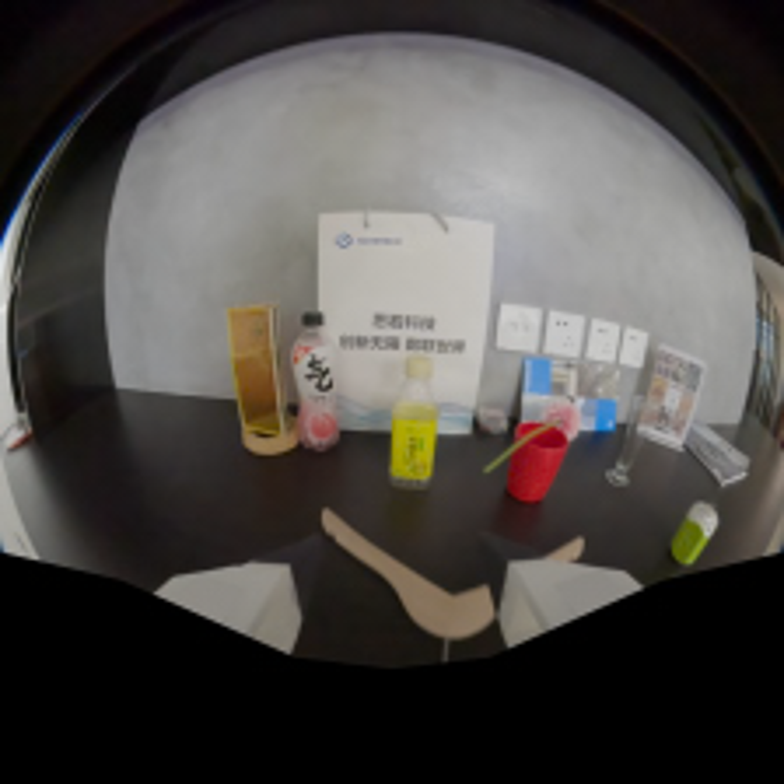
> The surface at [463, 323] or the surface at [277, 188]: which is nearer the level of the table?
The surface at [463, 323].
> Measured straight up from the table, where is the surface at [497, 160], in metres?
0.509 m.
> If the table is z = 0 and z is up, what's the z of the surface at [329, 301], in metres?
0.220 m.
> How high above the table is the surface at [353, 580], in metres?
0.000 m.
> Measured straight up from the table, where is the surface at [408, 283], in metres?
0.250 m.
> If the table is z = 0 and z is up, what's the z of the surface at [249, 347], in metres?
0.164 m.
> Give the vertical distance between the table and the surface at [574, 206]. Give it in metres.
0.450 m.
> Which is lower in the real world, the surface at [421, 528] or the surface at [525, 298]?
The surface at [421, 528].
